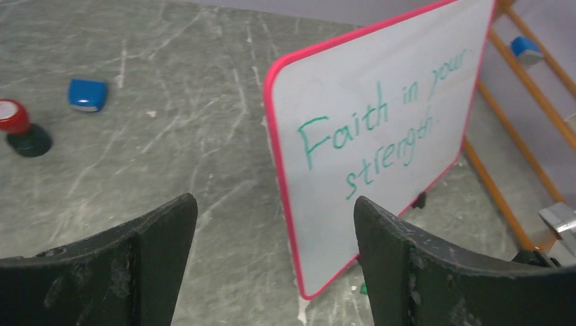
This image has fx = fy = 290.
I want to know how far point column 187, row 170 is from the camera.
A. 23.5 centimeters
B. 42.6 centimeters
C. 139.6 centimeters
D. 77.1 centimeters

B.

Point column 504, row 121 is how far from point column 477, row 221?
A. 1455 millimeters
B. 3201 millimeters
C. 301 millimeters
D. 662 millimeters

C.

